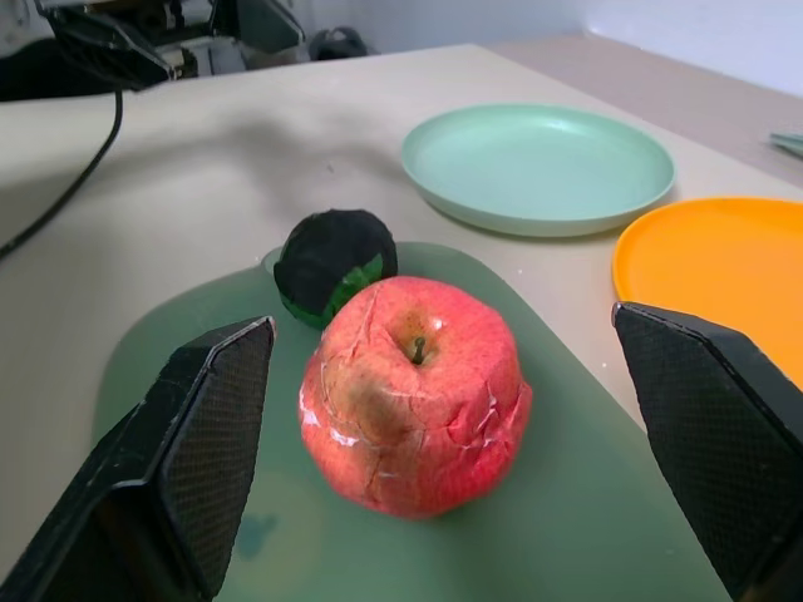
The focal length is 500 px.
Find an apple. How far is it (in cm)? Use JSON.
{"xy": [414, 396], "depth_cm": 14.2}
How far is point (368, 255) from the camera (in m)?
0.223
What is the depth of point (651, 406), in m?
0.088
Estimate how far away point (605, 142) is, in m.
0.405
